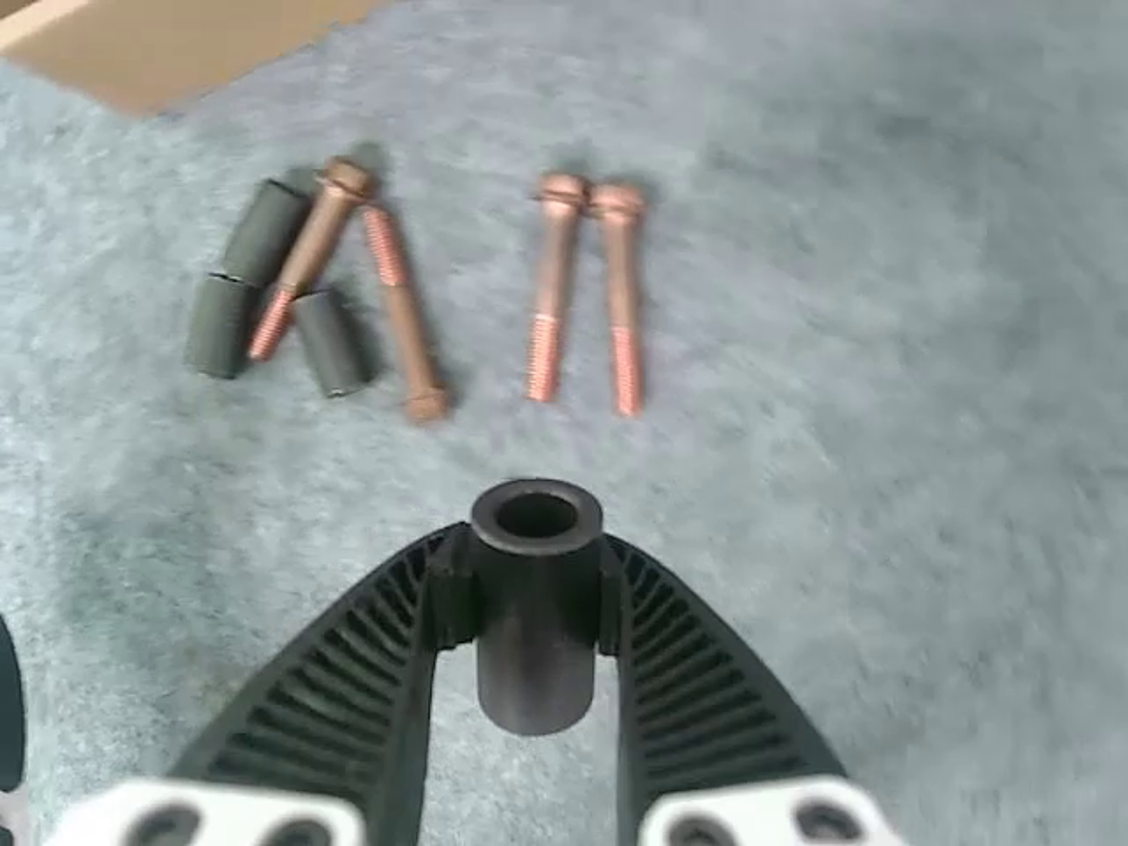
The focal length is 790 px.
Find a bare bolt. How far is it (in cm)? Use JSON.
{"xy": [346, 184], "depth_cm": 26.0}
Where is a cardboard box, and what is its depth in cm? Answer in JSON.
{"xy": [138, 53], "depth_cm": 23.8}
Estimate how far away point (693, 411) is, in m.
0.27
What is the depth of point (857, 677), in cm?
27.1
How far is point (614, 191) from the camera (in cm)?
25.0
